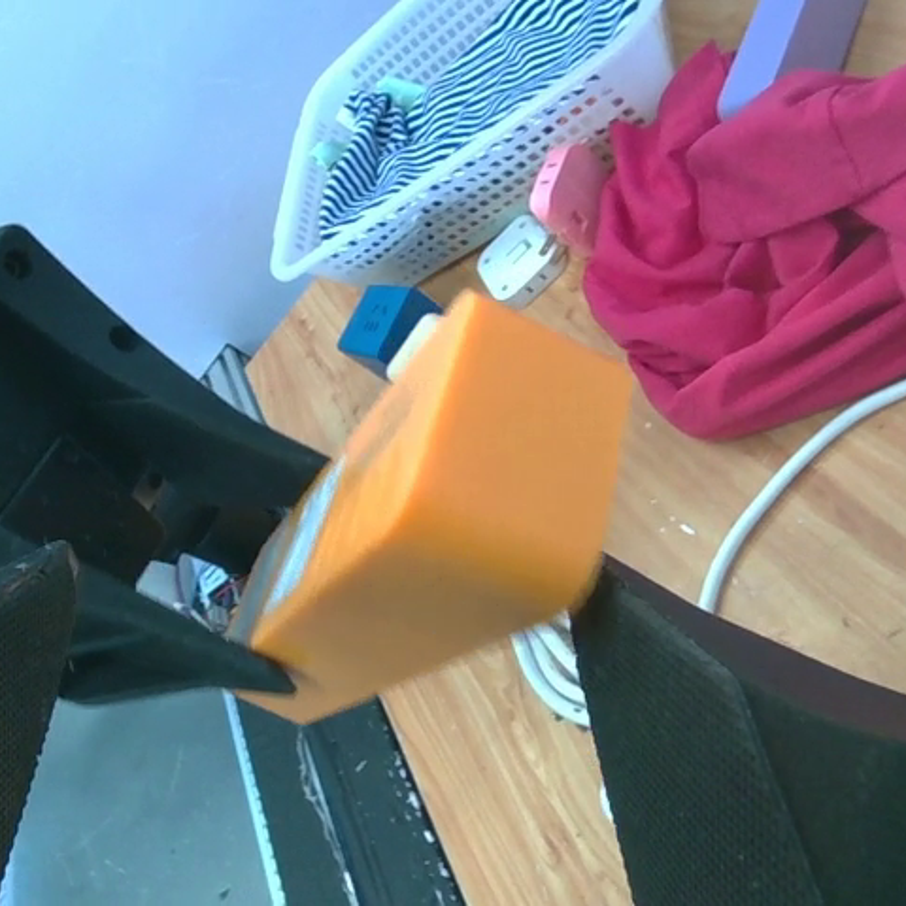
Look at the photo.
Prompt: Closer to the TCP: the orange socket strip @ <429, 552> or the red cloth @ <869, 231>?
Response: orange socket strip

